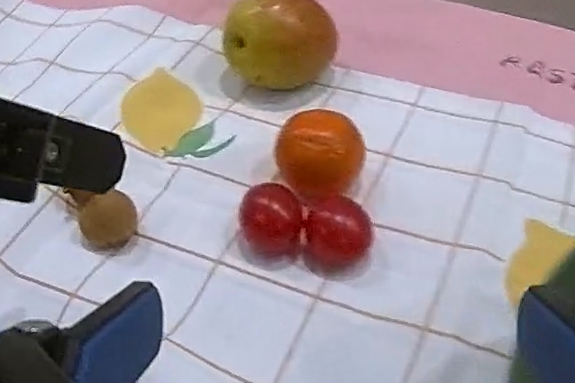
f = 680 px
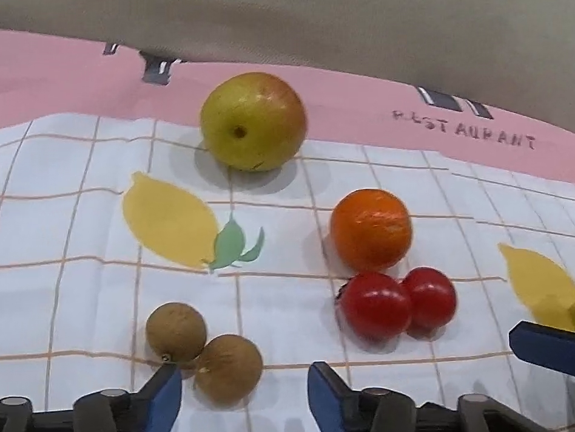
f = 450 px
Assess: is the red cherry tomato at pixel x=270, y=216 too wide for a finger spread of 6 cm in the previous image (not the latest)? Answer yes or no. no
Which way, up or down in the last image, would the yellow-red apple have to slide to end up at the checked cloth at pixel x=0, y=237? down
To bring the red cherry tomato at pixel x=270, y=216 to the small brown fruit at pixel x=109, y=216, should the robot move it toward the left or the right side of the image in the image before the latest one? left
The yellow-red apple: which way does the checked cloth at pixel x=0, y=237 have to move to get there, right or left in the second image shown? right
